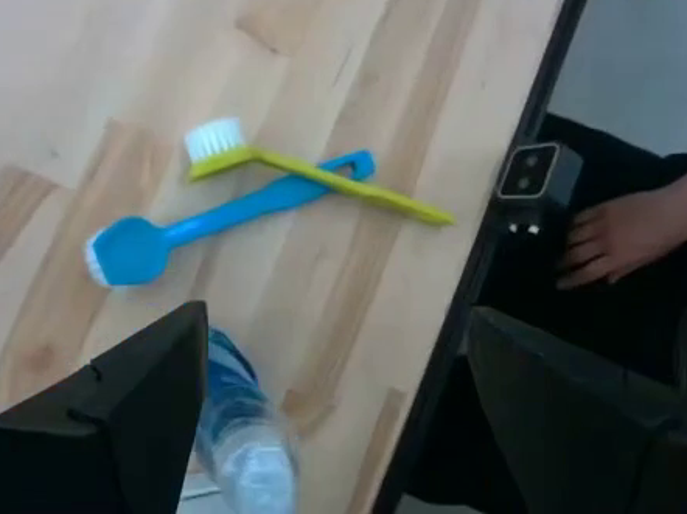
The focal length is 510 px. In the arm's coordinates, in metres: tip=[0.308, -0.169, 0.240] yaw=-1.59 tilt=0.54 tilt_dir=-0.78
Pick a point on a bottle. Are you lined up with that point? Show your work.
Bottle: at (241, 427)
Where the gripper would land: (173, 277)
Error right in the picture ≈ 0.003 m
Error up in the picture ≈ -0.054 m
Picture right, in the arm's axes = (cos(yaw), sin(yaw)) = (cos(-1.59), sin(-1.59)) = (-0.019, -1.000)
Picture up, in the arm's axes = (-sin(yaw), cos(yaw)) = (1.000, -0.019)
Move = error right × picture right + error up × picture up = 0.003 × (-0.019, -1.000) + (-0.054) × (1.000, -0.019) = (-0.054, -0.002) m
Goal = tip + move = (0.308, -0.169) + (-0.054, -0.002) = (0.254, -0.171) m
Length of the move = √((-0.054)² + (-0.002)²) = 0.054 m
Lined up (within 0.02 m)? 0.054 ≥ 0.02, so no
